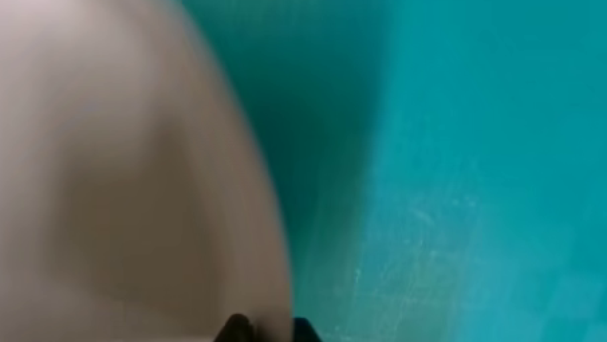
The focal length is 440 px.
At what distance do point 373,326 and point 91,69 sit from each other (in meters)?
0.09

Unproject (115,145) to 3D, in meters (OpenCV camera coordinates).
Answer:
(-0.040, -0.005, 0.089)

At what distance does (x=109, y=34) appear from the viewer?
85 millimetres

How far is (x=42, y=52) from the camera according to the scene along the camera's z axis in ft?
0.27

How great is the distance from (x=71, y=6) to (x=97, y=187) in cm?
3.7

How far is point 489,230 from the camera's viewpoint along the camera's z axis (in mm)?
106

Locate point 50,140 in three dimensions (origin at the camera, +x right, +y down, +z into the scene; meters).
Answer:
(-0.053, -0.006, 0.087)

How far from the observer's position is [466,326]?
11.2 cm

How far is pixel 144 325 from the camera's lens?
98mm

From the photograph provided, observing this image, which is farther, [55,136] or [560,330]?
[560,330]

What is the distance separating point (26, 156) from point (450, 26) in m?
0.09

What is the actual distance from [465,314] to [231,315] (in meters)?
0.06

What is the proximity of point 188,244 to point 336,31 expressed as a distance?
0.06m

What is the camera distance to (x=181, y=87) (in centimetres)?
8.9

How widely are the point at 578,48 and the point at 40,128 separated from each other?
0.12 meters

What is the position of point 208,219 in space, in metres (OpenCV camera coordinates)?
(-0.021, 0.011, 0.096)

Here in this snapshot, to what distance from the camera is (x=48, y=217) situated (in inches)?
3.55

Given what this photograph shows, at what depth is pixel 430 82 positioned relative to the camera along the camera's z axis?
3.77 inches

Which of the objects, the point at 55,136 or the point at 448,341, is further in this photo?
the point at 448,341

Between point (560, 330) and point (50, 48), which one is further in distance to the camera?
point (560, 330)

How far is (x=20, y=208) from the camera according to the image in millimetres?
89
